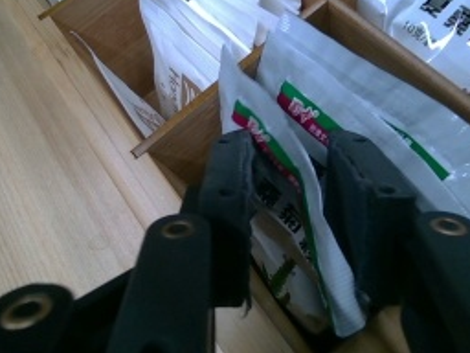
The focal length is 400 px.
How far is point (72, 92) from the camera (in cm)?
12.2
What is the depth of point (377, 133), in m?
0.097
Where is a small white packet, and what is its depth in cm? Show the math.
Location: (250, 113)
Opposite edges: (221, 64), (365, 322)
Size in the image = √((365 - 221)² + (322 - 64)²) = 295 px
Actual size ≈ 7.2 cm
Depth = focal length × actual size / size in the image = 400 × 7.2 / 295 = 9.8 cm
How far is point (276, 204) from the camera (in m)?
0.088
